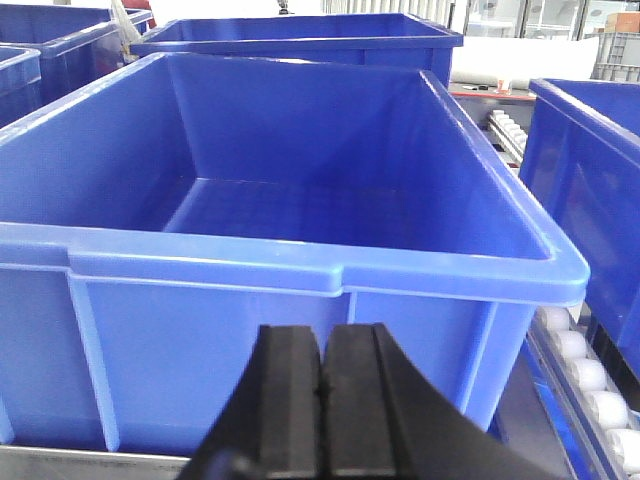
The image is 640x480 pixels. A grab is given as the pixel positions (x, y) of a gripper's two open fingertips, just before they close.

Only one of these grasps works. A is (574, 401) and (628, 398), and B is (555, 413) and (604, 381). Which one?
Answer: A

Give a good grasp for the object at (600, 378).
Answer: [[564, 399], [637, 398]]

